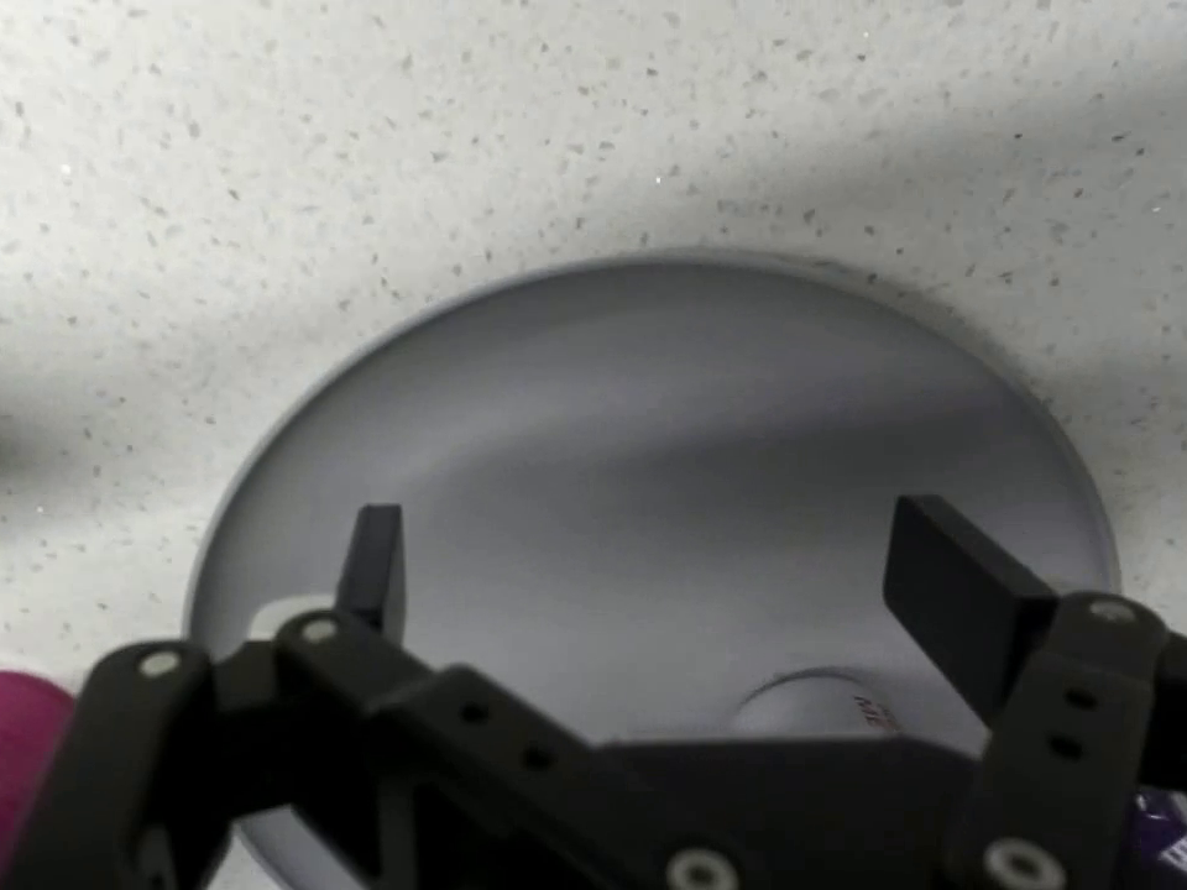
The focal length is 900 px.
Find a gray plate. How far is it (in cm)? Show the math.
Pixel: (647, 430)
Edges: (231, 493), (1100, 508)
Apparent size = √((1100 − 231)² + (508 − 493)²) = 869 px
Real size ≈ 22.9 cm
Distance = focal length × real size ÷ apparent size = 900 × 22.9 ÷ 869 = 23.7 cm
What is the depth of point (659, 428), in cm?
24.0
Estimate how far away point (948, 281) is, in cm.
22.7
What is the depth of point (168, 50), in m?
0.21
